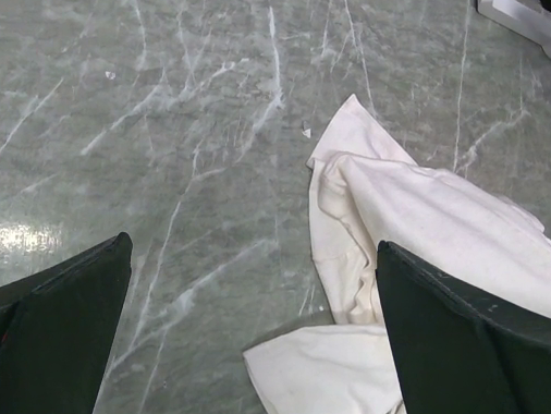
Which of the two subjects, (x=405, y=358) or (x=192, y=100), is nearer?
(x=405, y=358)

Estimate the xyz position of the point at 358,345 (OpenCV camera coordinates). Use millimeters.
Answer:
(70, 117, 363)

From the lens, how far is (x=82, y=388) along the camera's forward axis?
113 mm

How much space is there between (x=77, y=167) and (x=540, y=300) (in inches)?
14.01

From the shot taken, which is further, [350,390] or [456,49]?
[456,49]

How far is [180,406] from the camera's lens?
11.94 inches

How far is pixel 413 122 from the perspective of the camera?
467mm

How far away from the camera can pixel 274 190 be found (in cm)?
37.0

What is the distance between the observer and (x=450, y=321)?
0.09 metres

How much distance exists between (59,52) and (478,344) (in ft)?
1.08

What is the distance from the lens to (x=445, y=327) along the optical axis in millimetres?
91

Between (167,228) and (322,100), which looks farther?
(322,100)

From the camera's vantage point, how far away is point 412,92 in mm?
475

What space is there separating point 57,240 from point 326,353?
221mm

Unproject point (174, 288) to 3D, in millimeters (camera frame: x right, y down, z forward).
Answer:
(-75, 60, 315)

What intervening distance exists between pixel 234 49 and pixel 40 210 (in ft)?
0.69

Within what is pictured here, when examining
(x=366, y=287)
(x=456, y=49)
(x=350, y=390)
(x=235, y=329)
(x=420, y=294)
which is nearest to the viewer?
(x=420, y=294)

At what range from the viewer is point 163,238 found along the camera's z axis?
0.32m

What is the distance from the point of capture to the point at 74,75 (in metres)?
0.31

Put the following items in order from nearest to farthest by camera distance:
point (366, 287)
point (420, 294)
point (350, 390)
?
point (420, 294)
point (350, 390)
point (366, 287)

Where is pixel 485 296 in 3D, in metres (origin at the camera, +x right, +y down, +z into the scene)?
(0.047, 0.020, 0.096)

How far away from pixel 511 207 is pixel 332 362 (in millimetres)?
208

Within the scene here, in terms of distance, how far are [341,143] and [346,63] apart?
0.299ft
